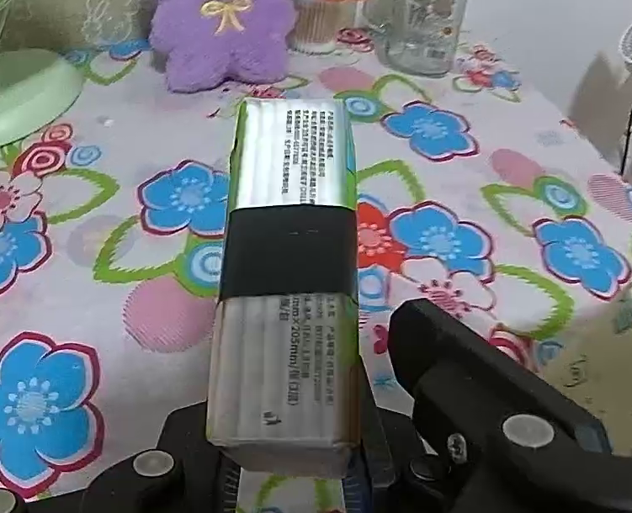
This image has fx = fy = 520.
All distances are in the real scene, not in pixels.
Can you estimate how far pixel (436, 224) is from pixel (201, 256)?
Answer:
About 160 mm.
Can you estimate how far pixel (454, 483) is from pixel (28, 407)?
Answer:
About 236 mm.
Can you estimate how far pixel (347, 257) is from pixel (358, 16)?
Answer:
About 582 mm.
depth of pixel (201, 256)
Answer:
About 314 mm.
